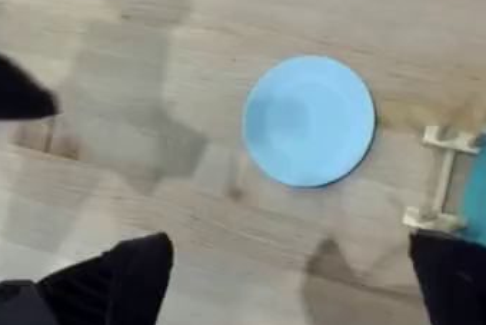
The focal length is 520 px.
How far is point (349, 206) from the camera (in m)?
0.44
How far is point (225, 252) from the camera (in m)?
0.46
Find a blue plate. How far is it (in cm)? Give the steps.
Location: (308, 110)
Opposite edges: (243, 121), (373, 121)
Size in pixels = 373 - 243 = 130 px
Actual size ≈ 11.3 cm
Distance = focal length * actual size / size in pixels = 520 * 11.3 / 130 = 45.2 cm
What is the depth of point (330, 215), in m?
0.45
